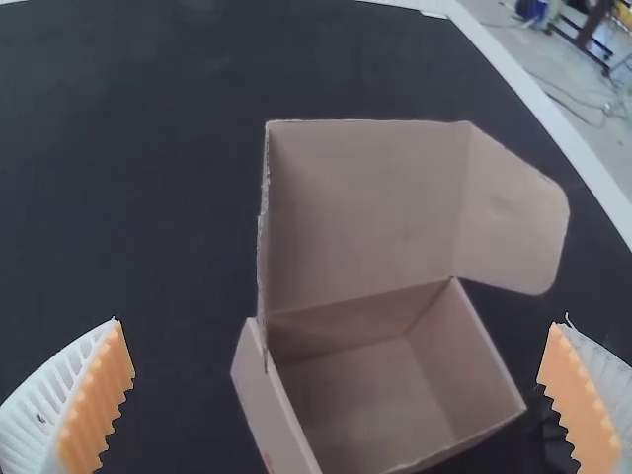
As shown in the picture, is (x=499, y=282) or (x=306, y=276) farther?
(x=499, y=282)

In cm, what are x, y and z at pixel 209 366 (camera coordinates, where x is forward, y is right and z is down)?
(40.8, -10.3, 9.4)

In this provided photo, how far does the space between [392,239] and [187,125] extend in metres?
0.31

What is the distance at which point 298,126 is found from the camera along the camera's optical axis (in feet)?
1.01

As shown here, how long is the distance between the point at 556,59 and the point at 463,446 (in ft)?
14.04

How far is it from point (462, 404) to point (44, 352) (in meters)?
0.34

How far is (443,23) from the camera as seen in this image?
1.02m

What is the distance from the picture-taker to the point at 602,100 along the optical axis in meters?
3.78

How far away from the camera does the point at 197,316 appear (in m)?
0.43

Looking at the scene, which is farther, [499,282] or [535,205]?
[499,282]

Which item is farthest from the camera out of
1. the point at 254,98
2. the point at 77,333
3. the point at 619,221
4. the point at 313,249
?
the point at 619,221

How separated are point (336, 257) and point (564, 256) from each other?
16.51 inches

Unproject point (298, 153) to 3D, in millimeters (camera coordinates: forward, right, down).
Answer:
(314, -24, -54)

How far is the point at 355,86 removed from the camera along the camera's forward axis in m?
0.73

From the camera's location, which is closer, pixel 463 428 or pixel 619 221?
pixel 463 428

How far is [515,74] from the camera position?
38.44 inches

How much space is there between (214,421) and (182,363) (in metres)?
0.05

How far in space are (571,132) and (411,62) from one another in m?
0.33

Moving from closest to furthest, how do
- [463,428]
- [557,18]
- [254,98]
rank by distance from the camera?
[463,428] < [254,98] < [557,18]

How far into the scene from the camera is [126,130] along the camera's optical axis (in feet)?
1.76

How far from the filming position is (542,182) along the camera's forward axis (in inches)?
13.89

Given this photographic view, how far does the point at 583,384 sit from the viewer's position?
10.2 centimetres

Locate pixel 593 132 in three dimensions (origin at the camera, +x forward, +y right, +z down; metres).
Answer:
(3.274, 1.726, -0.777)
